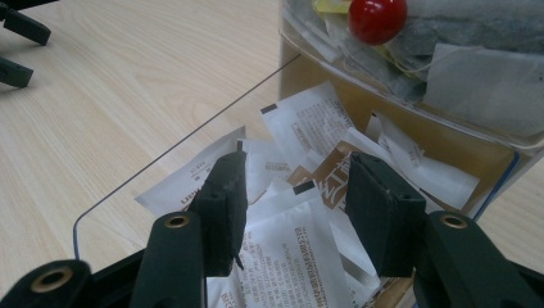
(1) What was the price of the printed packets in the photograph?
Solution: The photograph cannot show that.
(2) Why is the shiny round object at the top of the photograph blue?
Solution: The shiny round object at the top is red rather than blue.
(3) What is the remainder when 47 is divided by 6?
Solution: The remainder is 5.
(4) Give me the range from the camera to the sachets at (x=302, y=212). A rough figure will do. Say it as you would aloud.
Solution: ten centimetres
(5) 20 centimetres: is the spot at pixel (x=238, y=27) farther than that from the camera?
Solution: yes
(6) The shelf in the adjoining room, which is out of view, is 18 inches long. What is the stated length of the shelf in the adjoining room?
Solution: The shelf in the adjoining room is stated to be 18 inches long.
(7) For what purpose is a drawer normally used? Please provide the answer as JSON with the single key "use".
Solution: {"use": "storing and organising items"}
